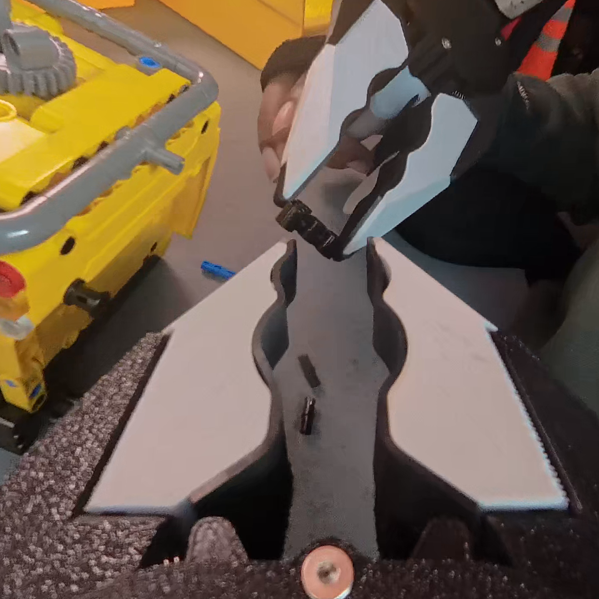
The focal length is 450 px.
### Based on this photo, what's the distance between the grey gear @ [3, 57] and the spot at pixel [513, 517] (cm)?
14.8

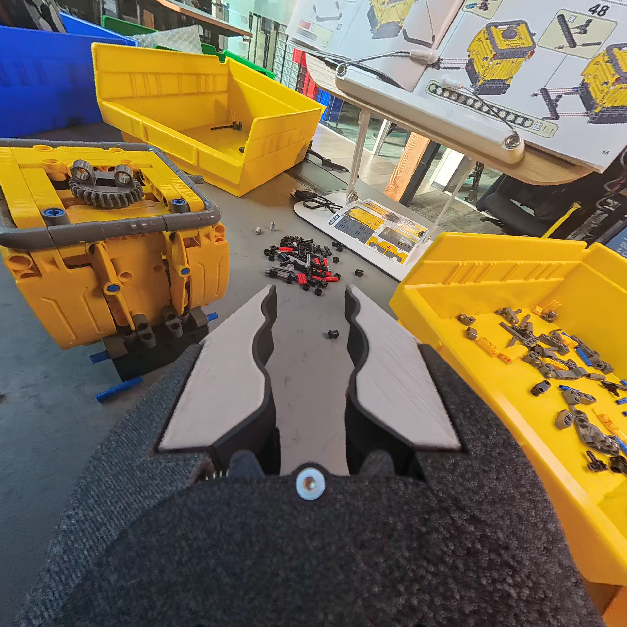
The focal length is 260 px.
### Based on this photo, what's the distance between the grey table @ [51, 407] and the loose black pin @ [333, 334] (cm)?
19.1

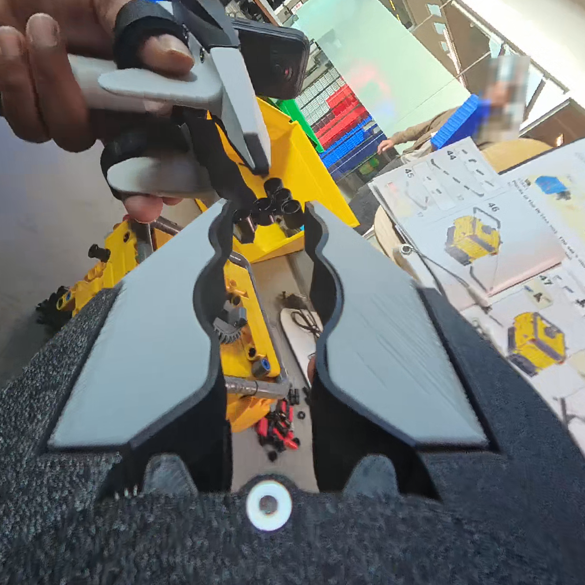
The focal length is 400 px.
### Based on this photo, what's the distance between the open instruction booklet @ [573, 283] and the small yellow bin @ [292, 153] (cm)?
45.2

